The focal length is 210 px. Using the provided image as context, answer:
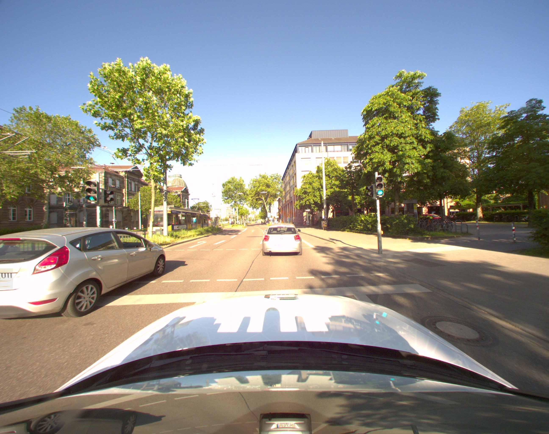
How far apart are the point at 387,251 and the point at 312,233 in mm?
13630

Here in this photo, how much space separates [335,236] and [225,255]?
36.0 feet

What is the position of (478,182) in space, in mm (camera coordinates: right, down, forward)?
(17627, -2899, 18072)

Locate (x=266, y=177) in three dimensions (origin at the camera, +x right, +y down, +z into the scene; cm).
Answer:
(-420, -1350, 7278)

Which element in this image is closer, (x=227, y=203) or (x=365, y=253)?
(x=365, y=253)

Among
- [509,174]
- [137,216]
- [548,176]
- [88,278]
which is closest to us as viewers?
[88,278]

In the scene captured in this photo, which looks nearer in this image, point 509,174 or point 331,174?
point 509,174

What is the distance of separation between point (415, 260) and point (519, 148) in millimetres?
18498

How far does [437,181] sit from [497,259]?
1035 cm

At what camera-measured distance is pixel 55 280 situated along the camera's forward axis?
118 inches

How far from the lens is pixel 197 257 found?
9159mm

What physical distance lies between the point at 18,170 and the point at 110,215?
33656 millimetres

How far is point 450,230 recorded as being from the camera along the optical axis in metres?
14.3

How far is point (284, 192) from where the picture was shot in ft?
243

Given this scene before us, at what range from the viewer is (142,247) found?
16.8 feet

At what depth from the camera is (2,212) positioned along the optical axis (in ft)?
101

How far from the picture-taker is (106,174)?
2059 inches

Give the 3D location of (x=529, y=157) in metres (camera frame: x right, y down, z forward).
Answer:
(19.23, -4.38, 15.72)

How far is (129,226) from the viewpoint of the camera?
5930 cm

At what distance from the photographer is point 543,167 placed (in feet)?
48.9

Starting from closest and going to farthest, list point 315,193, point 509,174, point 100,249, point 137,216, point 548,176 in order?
point 100,249
point 548,176
point 509,174
point 315,193
point 137,216

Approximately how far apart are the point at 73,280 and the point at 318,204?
95.3 ft

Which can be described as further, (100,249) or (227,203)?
(227,203)
